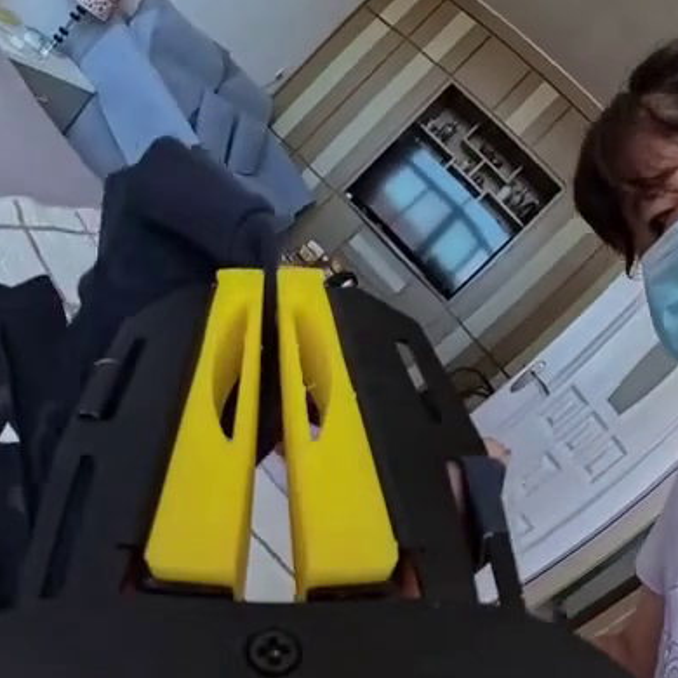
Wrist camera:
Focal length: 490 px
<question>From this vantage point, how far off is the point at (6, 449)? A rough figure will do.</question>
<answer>0.4 metres.</answer>
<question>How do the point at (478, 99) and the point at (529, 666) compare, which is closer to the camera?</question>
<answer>The point at (529, 666).</answer>
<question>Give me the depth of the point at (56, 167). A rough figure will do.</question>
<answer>0.8 metres.</answer>
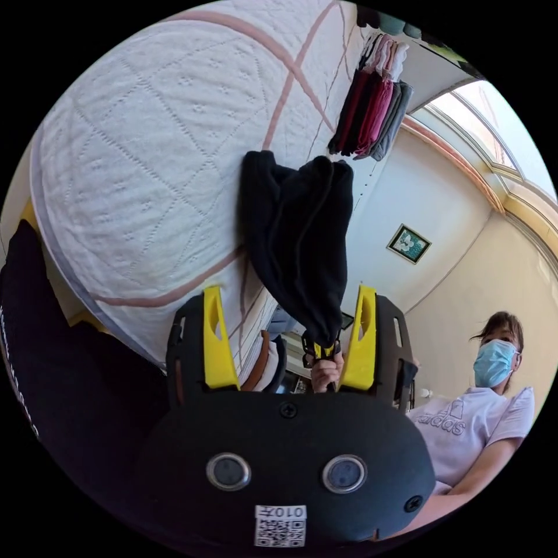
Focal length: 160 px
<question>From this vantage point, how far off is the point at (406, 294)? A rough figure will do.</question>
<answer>2.1 metres.</answer>
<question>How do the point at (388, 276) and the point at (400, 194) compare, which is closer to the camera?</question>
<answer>The point at (400, 194).</answer>
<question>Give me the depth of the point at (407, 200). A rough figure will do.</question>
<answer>1.3 metres.</answer>
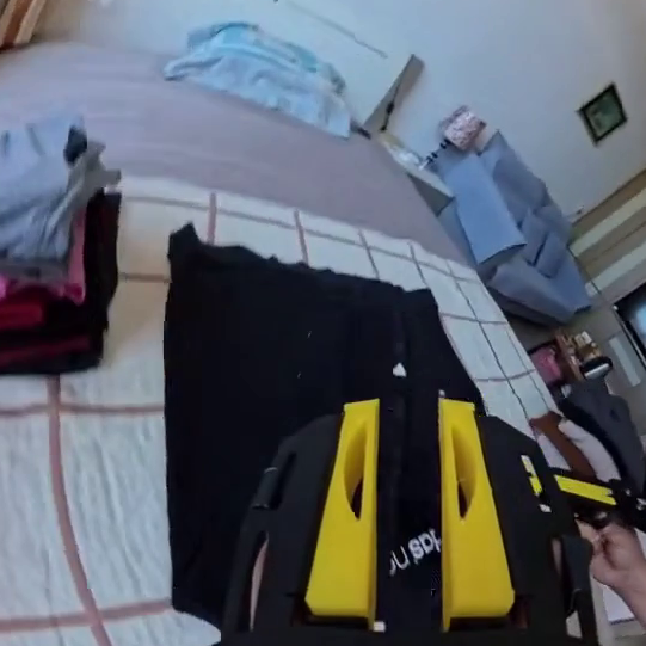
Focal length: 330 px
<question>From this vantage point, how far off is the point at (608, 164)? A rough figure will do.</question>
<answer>2.2 metres.</answer>
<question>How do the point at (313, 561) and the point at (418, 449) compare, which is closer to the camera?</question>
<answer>The point at (313, 561).</answer>
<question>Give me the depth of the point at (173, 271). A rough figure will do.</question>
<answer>0.4 metres.</answer>
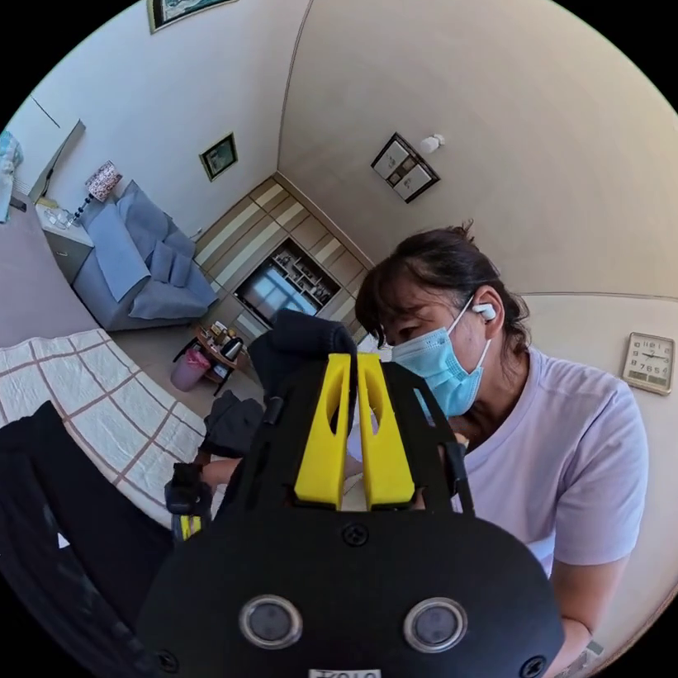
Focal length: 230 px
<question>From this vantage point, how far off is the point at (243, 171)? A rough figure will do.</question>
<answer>2.4 metres.</answer>
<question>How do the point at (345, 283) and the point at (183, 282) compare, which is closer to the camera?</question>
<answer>The point at (183, 282).</answer>
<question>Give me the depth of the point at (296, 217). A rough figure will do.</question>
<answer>3.2 metres.</answer>
